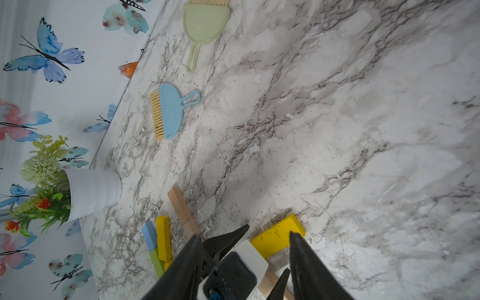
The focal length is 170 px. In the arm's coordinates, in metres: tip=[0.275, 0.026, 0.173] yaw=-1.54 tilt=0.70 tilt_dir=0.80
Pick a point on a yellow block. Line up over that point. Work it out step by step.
Yellow block: pixel (272, 241)
Going straight down, the gripper lands at: (302, 189)
Gap right in the image ≈ -0.040 m
Gap up in the image ≈ -0.074 m
Image right, in the arm's axes = (cos(yaw), sin(yaw)) = (cos(-1.54), sin(-1.54)) = (0.031, -1.000)
Image up, in the arm's axes = (-sin(yaw), cos(yaw)) = (1.000, 0.031)
Move = gap right * image right + gap up * image up = -0.040 * (0.031, -1.000) + (-0.074) * (1.000, 0.031) = (-0.075, 0.038) m
Goal = tip + move = (0.275, 0.026) + (-0.075, 0.038) = (0.200, 0.064) m
Length of the move = sqrt((-0.075)^2 + 0.038^2) = 0.084 m
Already lined up (within 0.02 m)? 0.084 >= 0.02, so no
